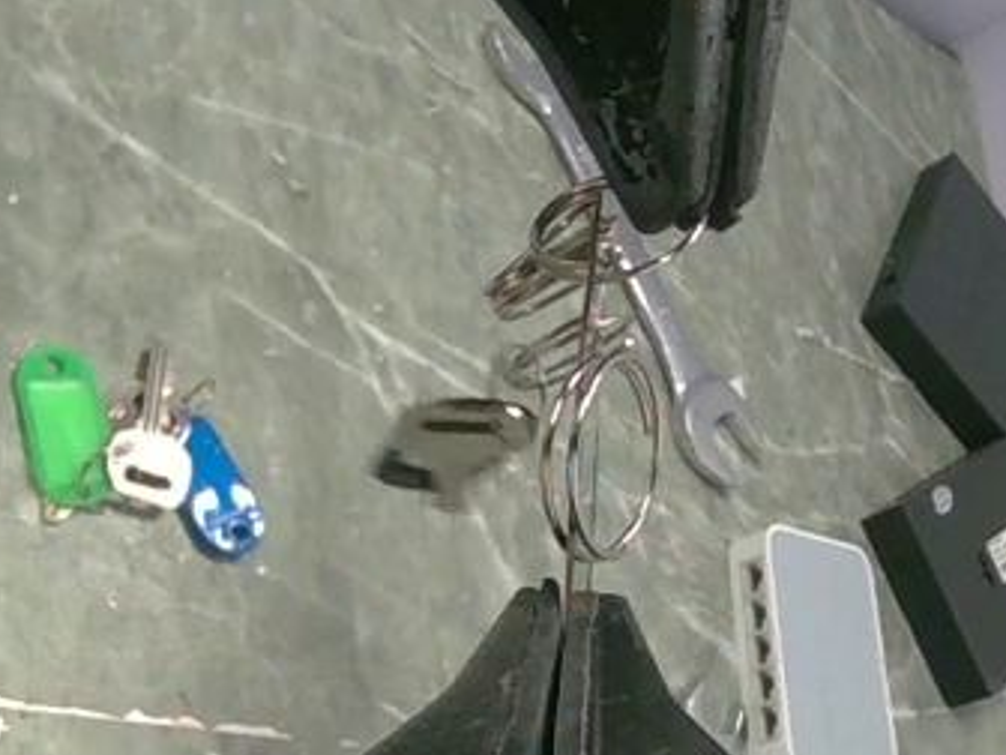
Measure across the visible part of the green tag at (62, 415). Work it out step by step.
True span ≈ 4.9 cm
Opposite edges: (50, 347), (80, 509)
Span in the image = √((80 − 50)² + (509 − 347)²) = 165 px
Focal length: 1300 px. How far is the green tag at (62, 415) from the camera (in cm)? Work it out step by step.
Depth = focal length × true span ÷ span in the image = 1300 × 4.9 ÷ 165 = 38.6 cm
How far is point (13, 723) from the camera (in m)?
0.33
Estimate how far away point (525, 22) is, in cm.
16.8
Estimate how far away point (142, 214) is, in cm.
41.1
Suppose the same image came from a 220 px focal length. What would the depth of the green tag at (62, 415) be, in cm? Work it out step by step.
Depth = focal length × true span ÷ span in the image = 220 × 4.9 ÷ 165 = 6.5 cm
